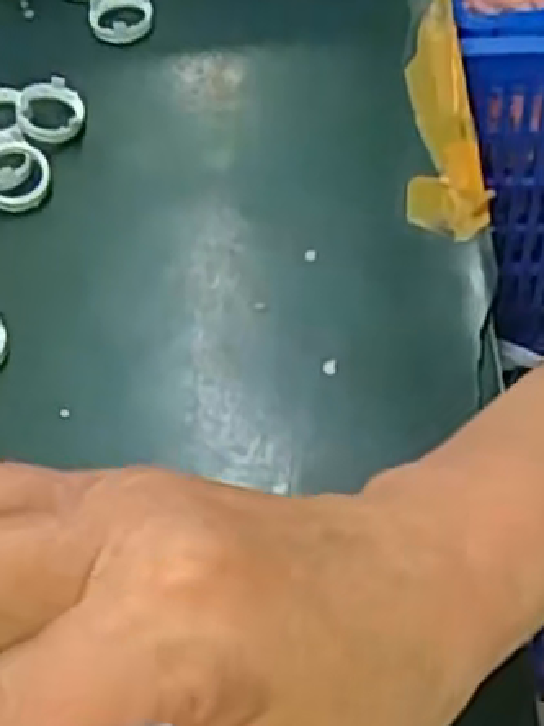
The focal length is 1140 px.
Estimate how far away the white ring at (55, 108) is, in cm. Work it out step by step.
Endpoints: (56, 77), (56, 148)
Actual size ≈ 2.8 cm
Apparent size = 148 - 77 = 71 px
Distance from the camera = focal length · actual size / apparent size = 1140 · 2.8 / 71 = 45.0 cm
